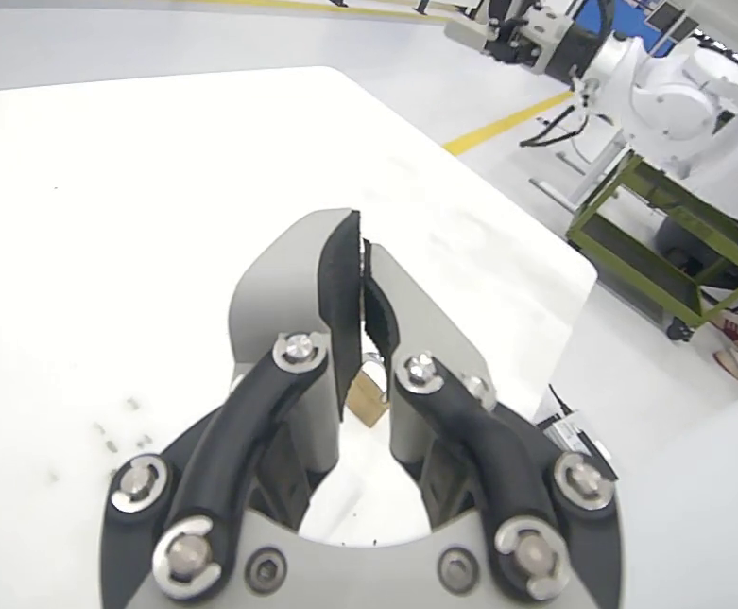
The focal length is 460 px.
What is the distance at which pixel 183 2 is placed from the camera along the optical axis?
2.05m

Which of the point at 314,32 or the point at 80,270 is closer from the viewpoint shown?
the point at 80,270

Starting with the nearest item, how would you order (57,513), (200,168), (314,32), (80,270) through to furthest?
(57,513), (80,270), (200,168), (314,32)

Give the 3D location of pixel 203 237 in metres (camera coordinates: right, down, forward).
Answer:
(-0.150, -0.060, 0.409)

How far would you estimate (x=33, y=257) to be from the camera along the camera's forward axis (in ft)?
1.07

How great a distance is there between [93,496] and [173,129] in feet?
1.26

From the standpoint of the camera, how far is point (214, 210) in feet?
1.43

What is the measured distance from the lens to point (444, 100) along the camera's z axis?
2.75m

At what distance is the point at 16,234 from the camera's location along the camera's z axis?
13.06 inches

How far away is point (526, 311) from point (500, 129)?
264.9 cm

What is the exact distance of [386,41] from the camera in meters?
3.00

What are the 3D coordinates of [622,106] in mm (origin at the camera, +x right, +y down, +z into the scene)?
(256, -198, 425)

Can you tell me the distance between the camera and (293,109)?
62.3cm

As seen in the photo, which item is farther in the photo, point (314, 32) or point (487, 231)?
point (314, 32)

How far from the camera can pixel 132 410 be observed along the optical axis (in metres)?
0.29

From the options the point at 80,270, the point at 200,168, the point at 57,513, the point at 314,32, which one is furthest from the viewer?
the point at 314,32

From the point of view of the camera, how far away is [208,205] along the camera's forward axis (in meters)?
0.43

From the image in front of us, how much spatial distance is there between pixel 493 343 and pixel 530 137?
2.94m

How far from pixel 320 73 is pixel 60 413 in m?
0.66

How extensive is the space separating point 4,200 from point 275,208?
23.1 centimetres

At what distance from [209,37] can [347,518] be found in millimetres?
2259

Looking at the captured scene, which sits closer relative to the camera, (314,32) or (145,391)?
(145,391)

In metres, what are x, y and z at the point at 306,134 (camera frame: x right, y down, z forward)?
(-0.085, -0.229, 0.592)
